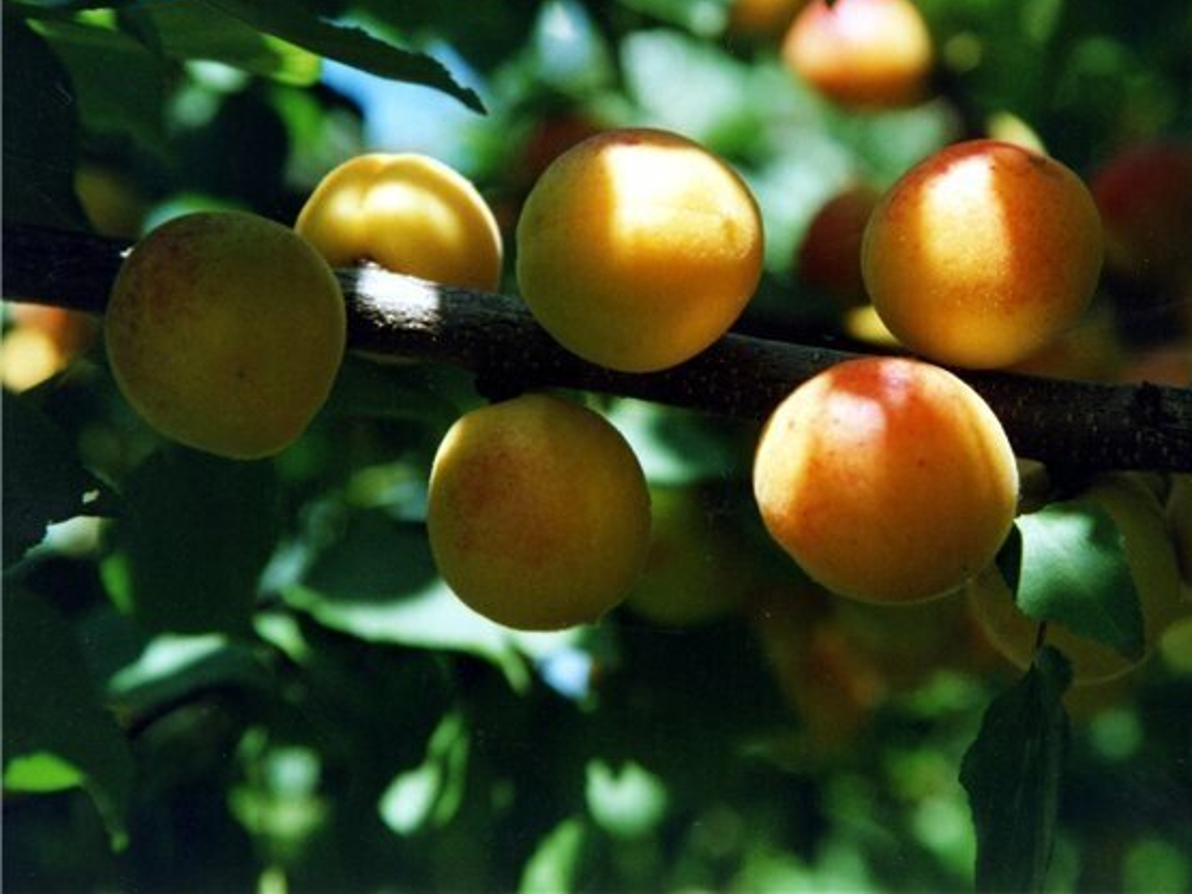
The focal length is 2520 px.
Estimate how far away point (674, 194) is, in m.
0.435
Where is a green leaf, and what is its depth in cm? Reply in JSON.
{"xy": [273, 11], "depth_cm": 43.4}
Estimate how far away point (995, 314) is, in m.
0.445
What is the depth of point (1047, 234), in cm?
44.6
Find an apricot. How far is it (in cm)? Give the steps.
Pixel: (886, 479)
Edges: (760, 440), (1012, 517)
Size in the image = sqrt((1012 - 760)^2 + (517 - 440)^2) = 264 px
True size: about 4.4 cm
Distance from the camera = focal length * true size / size in the image = 2520 * 4.4 / 264 = 42.0 cm
